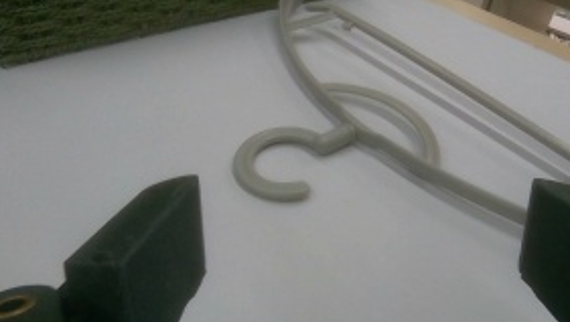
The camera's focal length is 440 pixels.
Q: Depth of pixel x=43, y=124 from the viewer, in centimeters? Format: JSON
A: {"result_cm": 30.4}
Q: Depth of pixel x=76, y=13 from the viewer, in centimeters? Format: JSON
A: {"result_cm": 36.6}
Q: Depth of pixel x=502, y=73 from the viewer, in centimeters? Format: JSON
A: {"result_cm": 38.1}
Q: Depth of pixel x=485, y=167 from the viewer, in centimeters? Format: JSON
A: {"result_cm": 28.1}
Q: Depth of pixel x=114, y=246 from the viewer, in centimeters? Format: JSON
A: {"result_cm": 7.1}
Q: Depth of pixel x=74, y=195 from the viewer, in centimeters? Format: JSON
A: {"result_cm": 25.5}
